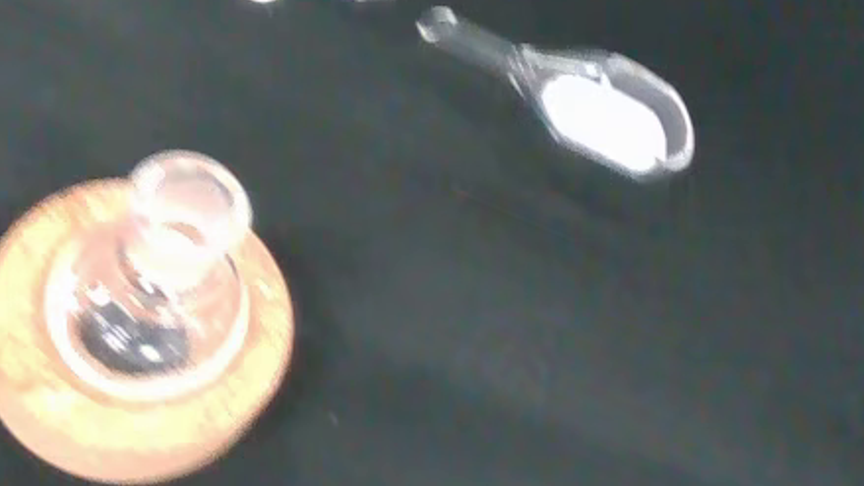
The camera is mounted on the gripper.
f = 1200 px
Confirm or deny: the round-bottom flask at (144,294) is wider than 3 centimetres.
Yes.

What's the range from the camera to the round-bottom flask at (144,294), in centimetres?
29.1 centimetres.

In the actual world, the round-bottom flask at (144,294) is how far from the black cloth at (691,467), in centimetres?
19.6 centimetres.

